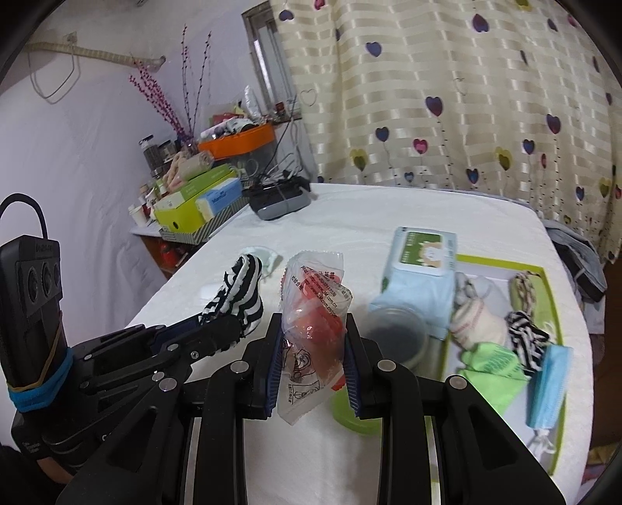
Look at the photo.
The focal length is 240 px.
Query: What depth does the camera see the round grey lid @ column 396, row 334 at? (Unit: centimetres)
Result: 20.4 centimetres
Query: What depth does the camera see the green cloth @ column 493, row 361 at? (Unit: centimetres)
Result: 15.6 centimetres
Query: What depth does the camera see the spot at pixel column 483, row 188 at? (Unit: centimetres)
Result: 55.5 centimetres
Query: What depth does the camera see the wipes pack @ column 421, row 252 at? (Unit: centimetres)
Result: 26.0 centimetres
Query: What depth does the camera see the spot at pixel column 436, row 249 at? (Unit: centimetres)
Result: 26.2 centimetres
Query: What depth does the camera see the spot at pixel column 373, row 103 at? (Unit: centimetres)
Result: 56.3 centimetres
